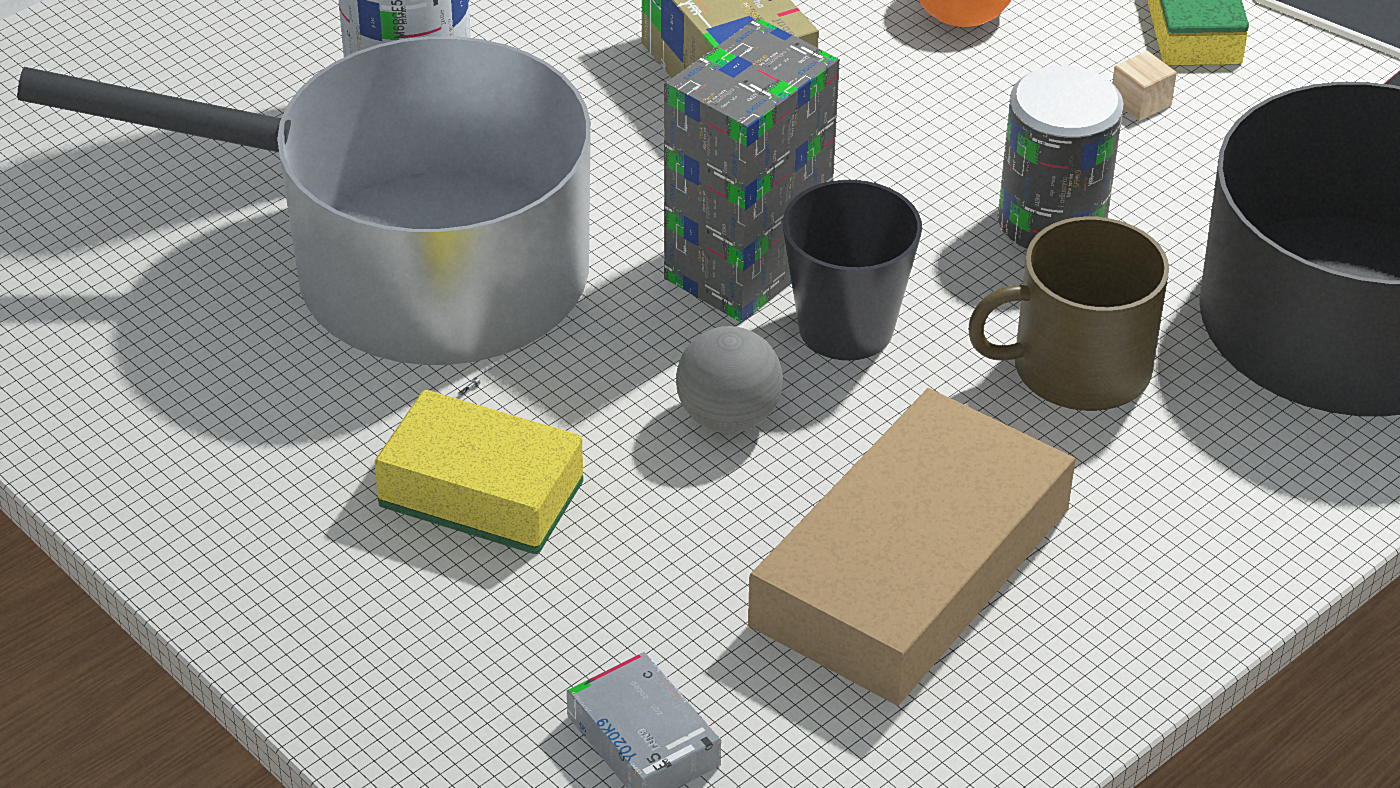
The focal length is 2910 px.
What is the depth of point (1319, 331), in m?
1.81
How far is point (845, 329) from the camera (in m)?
1.85
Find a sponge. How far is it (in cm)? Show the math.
Pixel: (480, 471)
Endpoints: (387, 442), (571, 498)
Size in the image = √((571 - 387)² + (498 - 442)²) = 192 px
Physical size ≈ 11.6 cm
Distance = focal length · physical size / size in the image = 2910 · 11.6 / 192 = 175.8 cm
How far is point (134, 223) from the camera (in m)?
1.97
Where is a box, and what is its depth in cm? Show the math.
Pixel: (743, 162)
Endpoints: (664, 165), (833, 174)
Size in the image = √((833 - 664)² + (174 - 165)²) = 169 px
Physical size ≈ 11.5 cm
Distance = focal length · physical size / size in the image = 2910 · 11.5 / 169 = 198.0 cm
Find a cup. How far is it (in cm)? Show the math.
Pixel: (850, 237)
Endpoints: (852, 180), (852, 359)
Size in the image = 359 - 180 = 179 px
Physical size ≈ 11.5 cm
Distance = focal length · physical size / size in the image = 2910 · 11.5 / 179 = 187.0 cm
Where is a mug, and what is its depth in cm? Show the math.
Pixel: (1078, 336)
Endpoints: (1031, 389), (1143, 232)
Size in the image = √((1143 - 1031)² + (389 - 232)²) = 193 px
Physical size ≈ 12.2 cm
Distance = focal length · physical size / size in the image = 2910 · 12.2 / 193 = 183.9 cm
